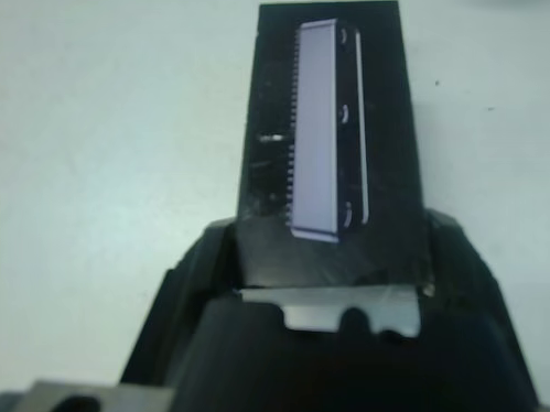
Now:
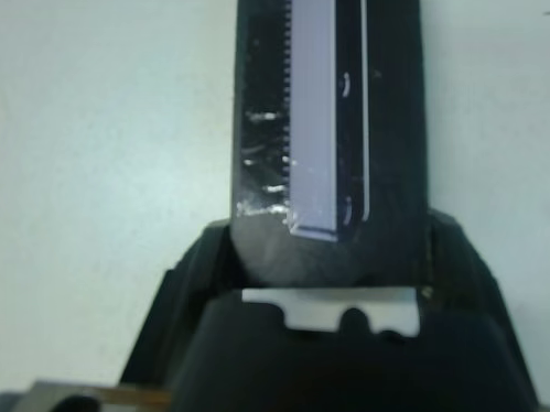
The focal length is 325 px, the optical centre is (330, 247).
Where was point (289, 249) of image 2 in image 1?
moved
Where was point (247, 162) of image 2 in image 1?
moved
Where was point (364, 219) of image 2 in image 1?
moved
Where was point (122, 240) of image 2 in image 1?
hidden
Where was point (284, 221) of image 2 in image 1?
moved
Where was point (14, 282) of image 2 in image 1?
[68, 326]
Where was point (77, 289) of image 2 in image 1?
[126, 331]
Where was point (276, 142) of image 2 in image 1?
moved
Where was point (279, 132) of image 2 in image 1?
moved
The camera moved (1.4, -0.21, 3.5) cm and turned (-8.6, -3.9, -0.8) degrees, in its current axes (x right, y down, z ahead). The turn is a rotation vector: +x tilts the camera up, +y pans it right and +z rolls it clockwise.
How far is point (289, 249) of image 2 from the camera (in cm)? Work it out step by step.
In image 1: it moved, so can't triangulate
Depth by eye ~ 9.5 cm
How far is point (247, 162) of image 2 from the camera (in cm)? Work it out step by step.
In image 1: it moved, so can't triangulate
Depth by eye ~ 9.9 cm
